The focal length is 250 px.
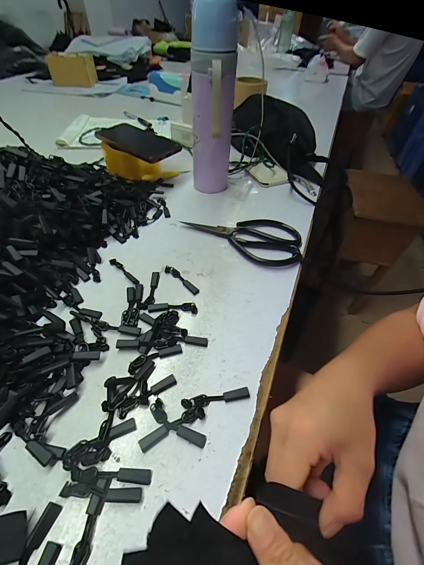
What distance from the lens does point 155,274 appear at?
32.8 cm

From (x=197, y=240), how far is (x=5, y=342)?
0.254 m

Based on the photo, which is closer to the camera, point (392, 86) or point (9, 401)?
point (9, 401)

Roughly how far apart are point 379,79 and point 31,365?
2070mm

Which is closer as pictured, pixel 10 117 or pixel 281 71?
pixel 10 117

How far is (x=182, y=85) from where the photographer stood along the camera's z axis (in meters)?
0.736

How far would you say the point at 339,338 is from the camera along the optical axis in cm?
130.9

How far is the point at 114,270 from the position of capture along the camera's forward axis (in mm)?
331

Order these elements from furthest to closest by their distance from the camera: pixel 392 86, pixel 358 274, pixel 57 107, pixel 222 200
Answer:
pixel 392 86 > pixel 358 274 > pixel 57 107 > pixel 222 200

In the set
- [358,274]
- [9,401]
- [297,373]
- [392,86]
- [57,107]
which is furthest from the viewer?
[392,86]

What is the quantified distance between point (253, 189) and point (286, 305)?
264 mm

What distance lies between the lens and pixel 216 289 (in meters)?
0.320

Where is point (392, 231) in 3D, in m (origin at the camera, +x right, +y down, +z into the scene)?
(0.637, -0.178, 0.894)

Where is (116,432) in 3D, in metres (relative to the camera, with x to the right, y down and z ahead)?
(-0.080, 0.125, 0.212)

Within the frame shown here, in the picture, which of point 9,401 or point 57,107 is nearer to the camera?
point 9,401

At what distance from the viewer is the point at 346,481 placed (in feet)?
0.563

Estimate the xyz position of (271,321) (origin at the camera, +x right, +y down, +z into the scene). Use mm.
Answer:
(68, 45, 293)

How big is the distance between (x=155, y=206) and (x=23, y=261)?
0.207 m

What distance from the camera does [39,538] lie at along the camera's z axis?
17.0 centimetres

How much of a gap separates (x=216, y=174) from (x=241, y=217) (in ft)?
0.343

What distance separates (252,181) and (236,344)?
0.352 meters

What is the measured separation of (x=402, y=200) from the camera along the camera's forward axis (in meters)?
0.937

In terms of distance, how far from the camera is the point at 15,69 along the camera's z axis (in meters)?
1.672
